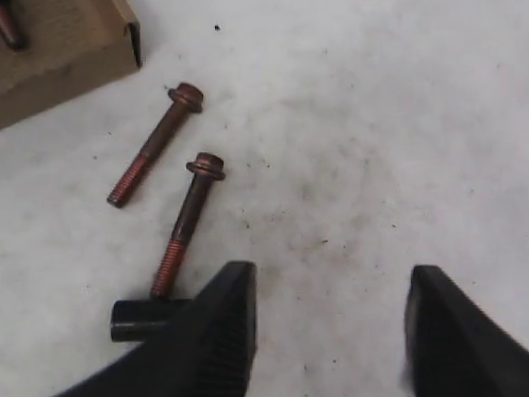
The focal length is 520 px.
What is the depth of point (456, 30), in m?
0.349
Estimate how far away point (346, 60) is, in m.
0.325
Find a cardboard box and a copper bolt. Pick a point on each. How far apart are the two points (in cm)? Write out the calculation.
Cardboard box: pixel (78, 20), depth ≈ 30.0 cm
Copper bolt: pixel (208, 166), depth ≈ 26.6 cm
Difference across the image ≈ 11.5 cm
Depth difference = 30.0 - 26.6 = 3.4 cm
Straight-line distance = √(difference across the image² + depth difference²) = √(11.5² + 3.4²) = 12.0 cm
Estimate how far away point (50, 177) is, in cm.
26.4
